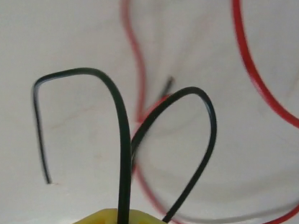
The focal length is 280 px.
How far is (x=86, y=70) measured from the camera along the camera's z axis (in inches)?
7.79

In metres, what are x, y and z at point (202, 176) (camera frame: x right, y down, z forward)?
(0.035, 0.043, 0.189)

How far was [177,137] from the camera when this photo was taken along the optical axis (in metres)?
0.190

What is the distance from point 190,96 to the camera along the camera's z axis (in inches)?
7.36

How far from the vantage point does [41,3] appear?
20.0 centimetres

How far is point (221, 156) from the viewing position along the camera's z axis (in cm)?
18.6

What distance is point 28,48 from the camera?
0.205 meters

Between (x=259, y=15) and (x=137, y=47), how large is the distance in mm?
76

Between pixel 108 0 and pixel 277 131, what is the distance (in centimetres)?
13.7

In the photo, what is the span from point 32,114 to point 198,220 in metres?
0.143

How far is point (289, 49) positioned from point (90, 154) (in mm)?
144

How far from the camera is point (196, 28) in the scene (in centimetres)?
18.3

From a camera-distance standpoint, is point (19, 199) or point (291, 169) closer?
point (291, 169)

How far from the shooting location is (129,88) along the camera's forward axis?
0.635ft

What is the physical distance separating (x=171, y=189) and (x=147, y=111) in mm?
56

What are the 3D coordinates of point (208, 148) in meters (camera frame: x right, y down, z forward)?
(0.038, 0.024, 0.187)

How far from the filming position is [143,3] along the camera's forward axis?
7.39 inches

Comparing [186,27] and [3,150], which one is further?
[3,150]

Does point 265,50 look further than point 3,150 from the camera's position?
No

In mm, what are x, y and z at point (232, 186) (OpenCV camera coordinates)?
(53, 48, 186)

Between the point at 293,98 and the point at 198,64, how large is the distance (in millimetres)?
59
